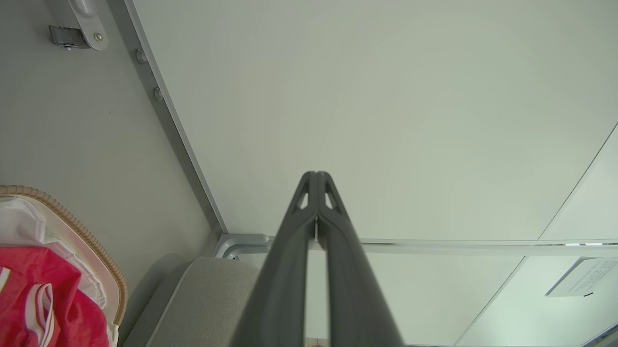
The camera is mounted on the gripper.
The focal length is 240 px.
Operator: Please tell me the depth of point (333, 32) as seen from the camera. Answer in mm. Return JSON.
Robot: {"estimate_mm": 488}
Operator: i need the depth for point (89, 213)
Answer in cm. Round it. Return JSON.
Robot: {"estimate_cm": 47}
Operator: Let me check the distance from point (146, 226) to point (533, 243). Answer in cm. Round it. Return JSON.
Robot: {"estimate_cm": 120}
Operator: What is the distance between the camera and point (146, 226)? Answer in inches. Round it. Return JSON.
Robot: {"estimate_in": 24}
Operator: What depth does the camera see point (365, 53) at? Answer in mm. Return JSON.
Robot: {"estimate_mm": 500}
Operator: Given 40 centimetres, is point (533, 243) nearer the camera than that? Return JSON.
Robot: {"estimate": false}
